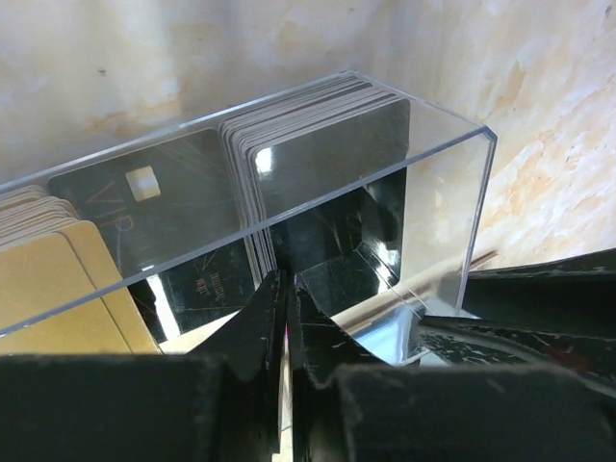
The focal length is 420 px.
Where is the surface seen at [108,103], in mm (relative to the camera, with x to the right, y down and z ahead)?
(-59, -38, 118)

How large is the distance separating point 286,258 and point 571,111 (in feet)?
0.598

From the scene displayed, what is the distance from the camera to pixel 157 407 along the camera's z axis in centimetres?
3.0

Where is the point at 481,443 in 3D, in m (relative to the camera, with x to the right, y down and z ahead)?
(0.012, 0.015, 0.030)

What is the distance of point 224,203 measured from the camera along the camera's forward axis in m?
0.122

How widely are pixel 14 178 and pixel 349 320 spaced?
6.96 inches

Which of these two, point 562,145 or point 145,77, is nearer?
point 145,77

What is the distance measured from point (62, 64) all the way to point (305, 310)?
0.093 metres

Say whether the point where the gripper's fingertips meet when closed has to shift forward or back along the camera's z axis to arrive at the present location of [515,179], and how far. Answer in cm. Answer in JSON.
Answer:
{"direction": "forward", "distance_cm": 9.4}

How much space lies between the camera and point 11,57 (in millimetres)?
101

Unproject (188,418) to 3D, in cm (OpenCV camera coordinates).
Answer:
(-0.9, 1.4, 3.0)

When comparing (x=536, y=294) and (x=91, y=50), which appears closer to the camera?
(x=91, y=50)

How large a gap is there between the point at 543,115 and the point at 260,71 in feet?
0.532

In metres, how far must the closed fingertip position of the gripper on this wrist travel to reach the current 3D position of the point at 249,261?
0.016

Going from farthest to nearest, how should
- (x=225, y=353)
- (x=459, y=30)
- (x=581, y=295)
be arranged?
(x=459, y=30) → (x=581, y=295) → (x=225, y=353)

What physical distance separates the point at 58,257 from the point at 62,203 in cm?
1.8

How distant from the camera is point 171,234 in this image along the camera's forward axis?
0.379 ft

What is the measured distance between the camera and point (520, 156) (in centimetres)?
23.2

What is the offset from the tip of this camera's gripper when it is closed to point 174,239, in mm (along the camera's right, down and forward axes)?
(-29, -17, -34)

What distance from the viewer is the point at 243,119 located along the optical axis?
13.5 cm

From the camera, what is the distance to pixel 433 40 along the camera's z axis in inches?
6.40

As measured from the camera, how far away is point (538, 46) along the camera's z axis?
0.192 m

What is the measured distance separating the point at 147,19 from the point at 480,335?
0.140 meters

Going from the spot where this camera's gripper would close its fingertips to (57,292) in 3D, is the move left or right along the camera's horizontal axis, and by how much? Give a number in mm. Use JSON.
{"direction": "left", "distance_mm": 56}

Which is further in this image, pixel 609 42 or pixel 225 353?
pixel 609 42

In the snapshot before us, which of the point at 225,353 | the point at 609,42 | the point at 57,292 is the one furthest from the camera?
the point at 609,42

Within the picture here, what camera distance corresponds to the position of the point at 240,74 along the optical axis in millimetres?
133
